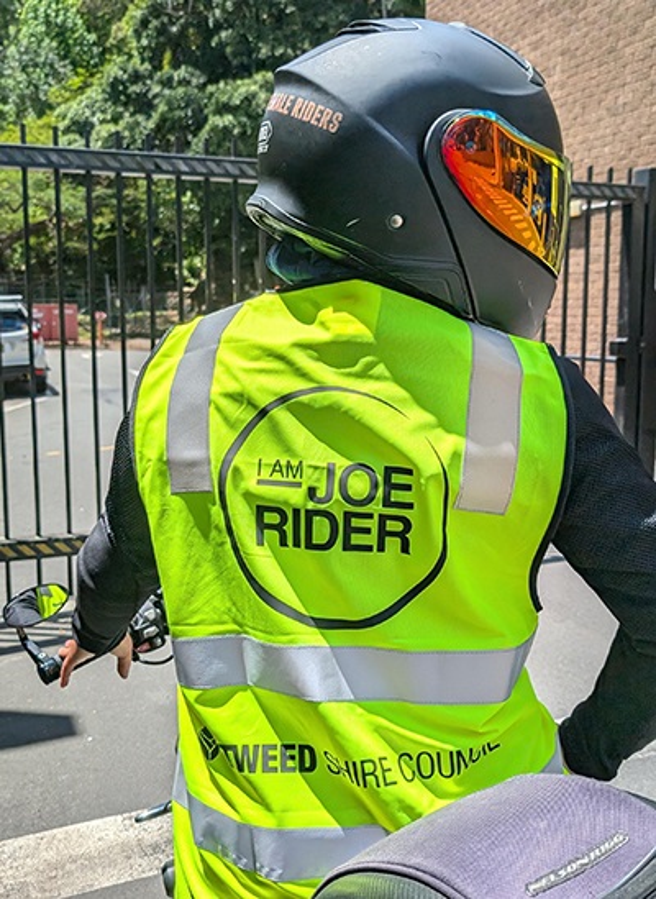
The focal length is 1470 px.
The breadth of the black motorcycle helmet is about 0.27 m.
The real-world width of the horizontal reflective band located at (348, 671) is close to 0.05 m.
